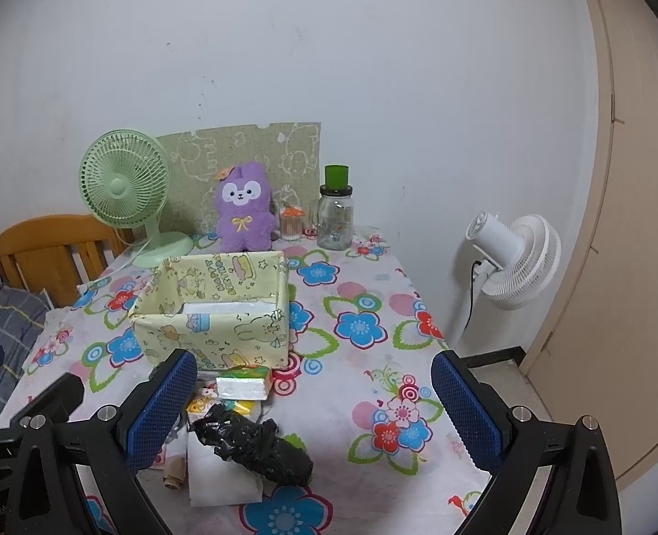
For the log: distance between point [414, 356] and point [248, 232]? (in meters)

0.432 m

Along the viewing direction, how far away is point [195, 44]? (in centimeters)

48.5 cm

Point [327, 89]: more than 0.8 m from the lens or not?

No

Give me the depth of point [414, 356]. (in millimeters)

377 mm

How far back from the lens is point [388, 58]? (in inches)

22.2 in

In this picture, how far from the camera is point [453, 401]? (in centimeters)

8.7 cm

